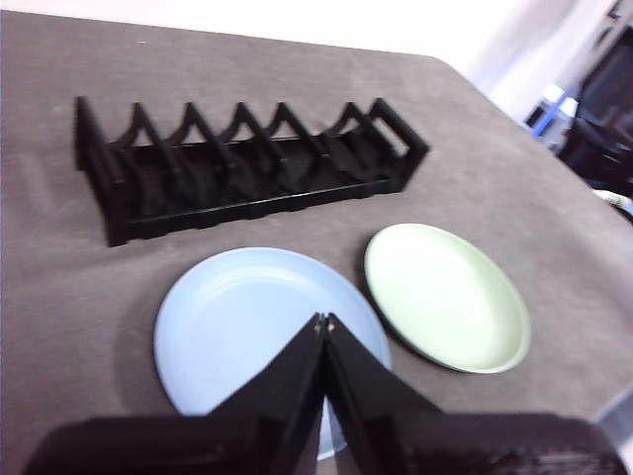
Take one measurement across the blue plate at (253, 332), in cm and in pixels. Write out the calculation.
True size ≈ 19.4 cm
Edges: (154, 348), (362, 295)
Size in the image = √((362 − 154)² + (348 − 295)²) = 215 px
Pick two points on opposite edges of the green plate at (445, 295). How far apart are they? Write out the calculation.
True size ≈ 20.3 cm
Edges: (378, 231), (513, 366)
Size in the image = √((513 − 378)² + (366 − 231)²) = 191 px
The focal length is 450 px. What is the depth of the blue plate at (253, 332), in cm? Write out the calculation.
Distance from the camera = focal length × true size / size in the image = 450 × 19.4 / 215 = 40.6 cm
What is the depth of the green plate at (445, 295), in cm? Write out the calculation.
Distance from the camera = focal length × true size / size in the image = 450 × 20.3 / 191 = 47.8 cm
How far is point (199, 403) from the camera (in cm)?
33.9
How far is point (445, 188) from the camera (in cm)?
70.0
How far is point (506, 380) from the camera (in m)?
0.47
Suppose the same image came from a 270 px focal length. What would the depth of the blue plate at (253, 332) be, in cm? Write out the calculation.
Distance from the camera = focal length × true size / size in the image = 270 × 19.4 / 215 = 24.4 cm
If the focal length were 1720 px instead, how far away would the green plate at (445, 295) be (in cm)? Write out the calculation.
Distance from the camera = focal length × true size / size in the image = 1720 × 20.3 / 191 = 182.8 cm
